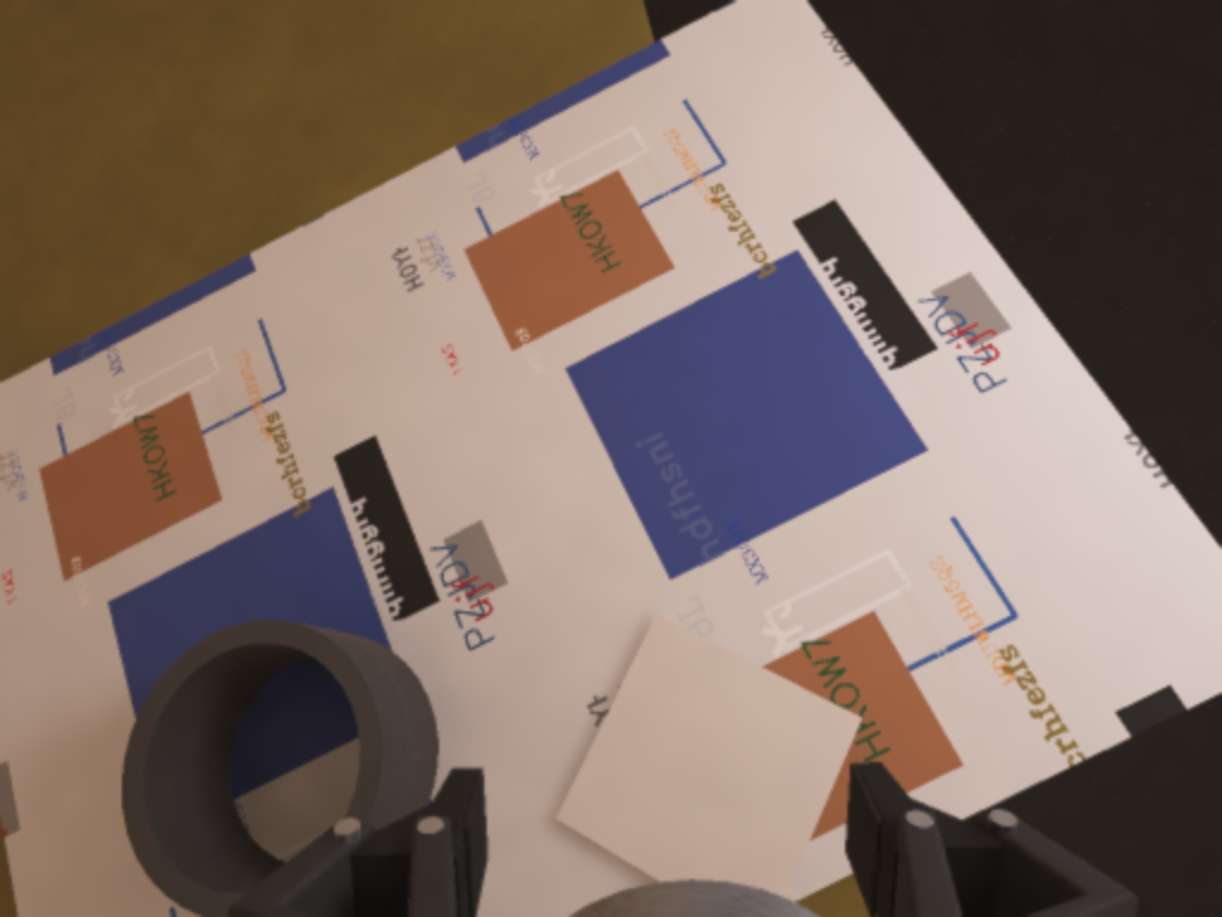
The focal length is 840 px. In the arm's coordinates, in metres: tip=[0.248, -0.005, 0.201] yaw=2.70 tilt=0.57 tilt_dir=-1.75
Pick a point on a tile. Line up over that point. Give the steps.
Tile: at (710, 765)
Spot straight below the gripper: (705, 775)
Gap right in the picture ≈ 0.002 m
Gap up in the picture ≈ 0.003 m
Picture right, in the arm's axes = (cos(yaw), sin(yaw)) = (cos(2.70), sin(2.70)) = (-0.904, 0.427)
Picture up, in the arm's axes = (-sin(yaw), cos(yaw)) = (-0.427, -0.904)
Move = gap right × picture right + gap up × picture up = 0.002 × (-0.904, 0.427) + 0.003 × (-0.427, -0.904) = (-0.003, -0.002) m
New position = tip + move = (0.248, -0.005) + (-0.003, -0.002) = (0.245, -0.007) m
Distance to move = √((-0.003)² + (-0.002)²) = 0.004 m
Lined up already (within 0.02 m)? 0.004 < 0.02, so yes
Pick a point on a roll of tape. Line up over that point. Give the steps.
Roll of tape: at (199, 746)
Spot straight below the gripper: (705, 775)
Gap right in the picture ≈ -0.180 m
Gap up in the picture ≈ 0.012 m
Picture right, in the arm's axes = (cos(yaw), sin(yaw)) = (cos(2.70), sin(2.70)) = (-0.904, 0.427)
Picture up, in the arm's axes = (-sin(yaw), cos(yaw)) = (-0.427, -0.904)
Move = gap right × picture right + gap up × picture up = -0.180 × (-0.904, 0.427) + 0.012 × (-0.427, -0.904) = (0.158, -0.088) m
New position = tip + move = (0.248, -0.005) + (0.158, -0.088) = (0.406, -0.093) m
Distance to move = √(0.158² + (-0.088)²) = 0.181 m
Lined up already (within 0.02 m)? 0.181 ≥ 0.02, so no
